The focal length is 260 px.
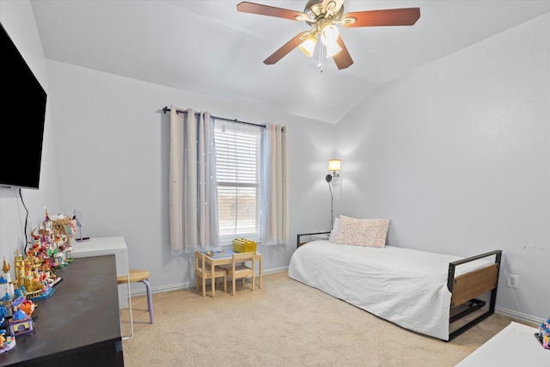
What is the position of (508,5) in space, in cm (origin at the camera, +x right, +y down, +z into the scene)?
(206, -157, 234)

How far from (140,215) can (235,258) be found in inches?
45.1

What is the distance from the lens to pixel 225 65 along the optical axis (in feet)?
9.67

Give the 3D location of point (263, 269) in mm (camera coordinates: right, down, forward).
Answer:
(-164, 1213, 3736)

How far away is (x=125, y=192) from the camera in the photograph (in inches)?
111

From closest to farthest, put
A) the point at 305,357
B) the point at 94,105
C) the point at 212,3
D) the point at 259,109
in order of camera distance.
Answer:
the point at 305,357
the point at 212,3
the point at 94,105
the point at 259,109

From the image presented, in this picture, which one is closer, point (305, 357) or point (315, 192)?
point (305, 357)

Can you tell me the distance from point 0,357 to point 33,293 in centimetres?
46

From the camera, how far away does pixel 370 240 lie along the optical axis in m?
3.44

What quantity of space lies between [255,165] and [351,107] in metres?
1.80

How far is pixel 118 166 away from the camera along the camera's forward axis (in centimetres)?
279

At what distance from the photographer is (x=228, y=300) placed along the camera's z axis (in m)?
2.84

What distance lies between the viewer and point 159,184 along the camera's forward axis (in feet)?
9.86

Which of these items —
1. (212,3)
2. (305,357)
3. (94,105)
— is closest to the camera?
(305,357)

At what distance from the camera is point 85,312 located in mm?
957

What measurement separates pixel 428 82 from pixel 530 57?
91cm

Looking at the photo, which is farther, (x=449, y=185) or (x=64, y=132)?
(x=449, y=185)

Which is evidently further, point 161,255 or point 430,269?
point 161,255

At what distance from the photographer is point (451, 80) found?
3.00 meters

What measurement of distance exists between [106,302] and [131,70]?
2.52m

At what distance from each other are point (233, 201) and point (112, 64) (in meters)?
1.99

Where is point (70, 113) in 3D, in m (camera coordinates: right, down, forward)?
(-1.98, -0.67, 2.56)

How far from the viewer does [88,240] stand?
2.43m
